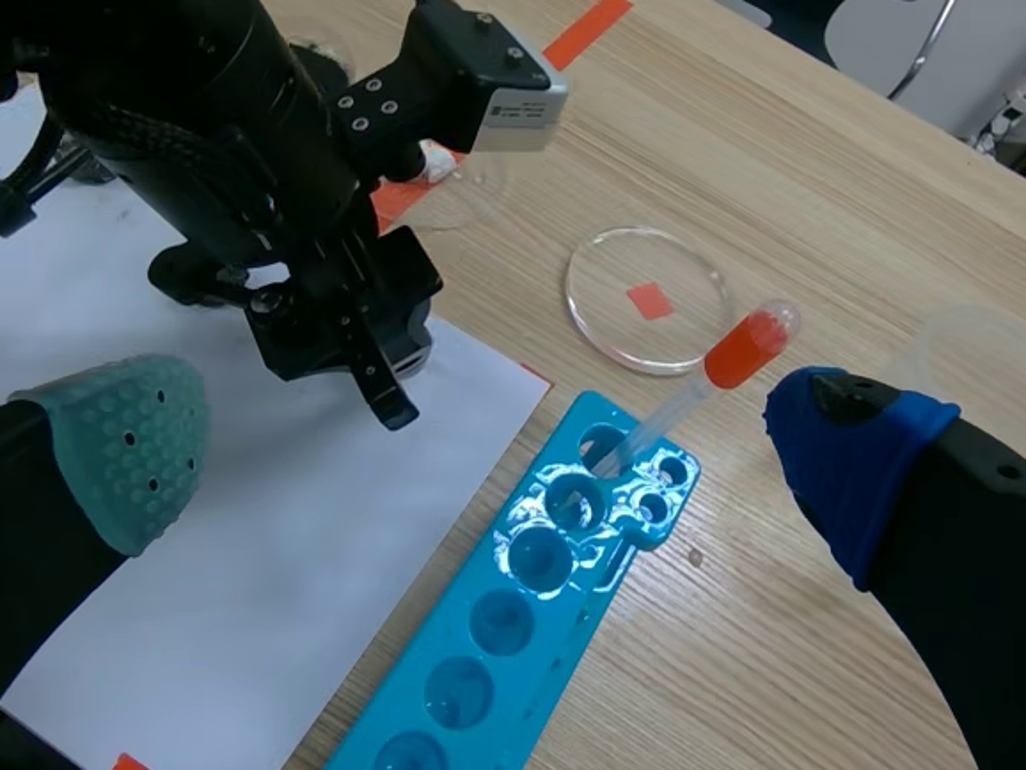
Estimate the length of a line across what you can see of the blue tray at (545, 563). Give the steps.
Physical size: about 5.5 cm
Opposite edges: (448, 591), (571, 675)
Size in pixels = sqrt((571 - 448)^2 + (675 - 591)^2) = 149 px
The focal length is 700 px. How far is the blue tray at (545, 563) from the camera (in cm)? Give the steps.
Depth = focal length * physical size / size in pixels = 700 * 5.5 / 149 = 25.8 cm
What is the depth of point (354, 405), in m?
0.299
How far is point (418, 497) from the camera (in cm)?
28.6
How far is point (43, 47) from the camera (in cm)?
14.6
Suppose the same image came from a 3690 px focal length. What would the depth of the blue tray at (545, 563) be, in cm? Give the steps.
Depth = focal length * physical size / size in pixels = 3690 * 5.5 / 149 = 136.2 cm
